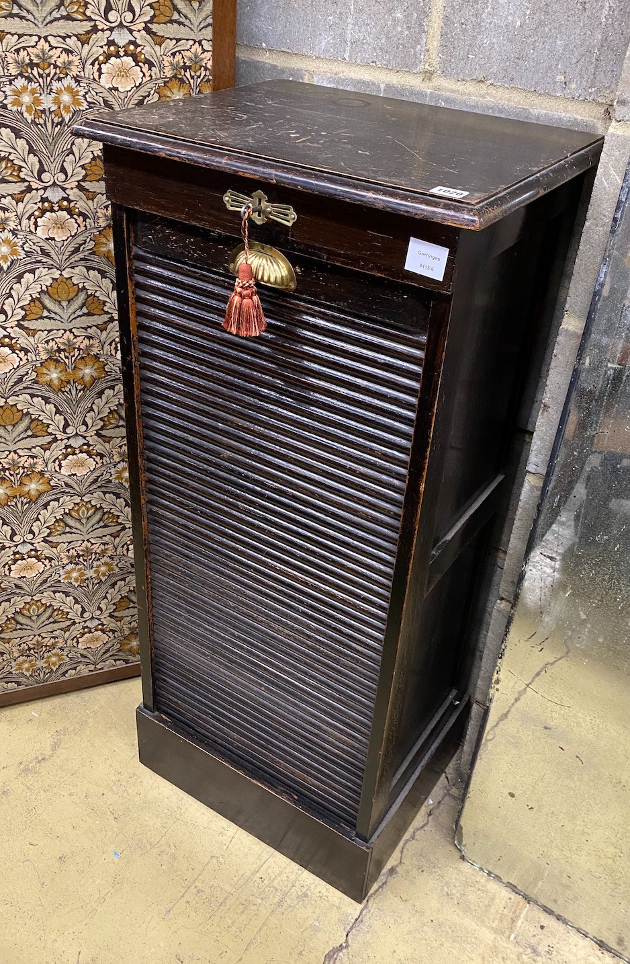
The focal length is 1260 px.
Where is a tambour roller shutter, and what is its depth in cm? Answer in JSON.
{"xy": [273, 521], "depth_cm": 164.2}
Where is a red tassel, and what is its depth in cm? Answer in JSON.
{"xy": [245, 295], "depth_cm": 142.3}
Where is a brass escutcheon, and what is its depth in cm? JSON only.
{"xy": [260, 208], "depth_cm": 140.9}
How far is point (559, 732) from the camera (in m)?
1.738
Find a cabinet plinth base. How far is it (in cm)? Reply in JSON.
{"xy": [284, 814], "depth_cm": 186.1}
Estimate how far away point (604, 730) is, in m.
1.696
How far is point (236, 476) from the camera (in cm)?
164.7
